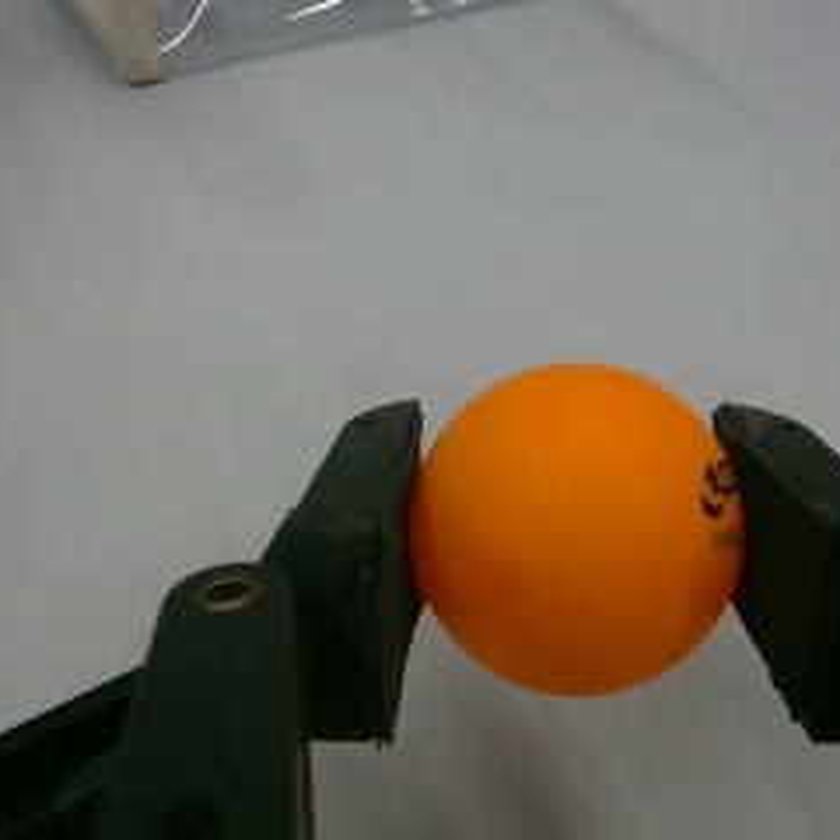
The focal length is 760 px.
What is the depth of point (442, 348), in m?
0.186
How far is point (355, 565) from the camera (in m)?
0.063
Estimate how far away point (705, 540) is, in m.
0.072
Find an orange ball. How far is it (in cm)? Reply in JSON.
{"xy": [575, 519], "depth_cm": 6.7}
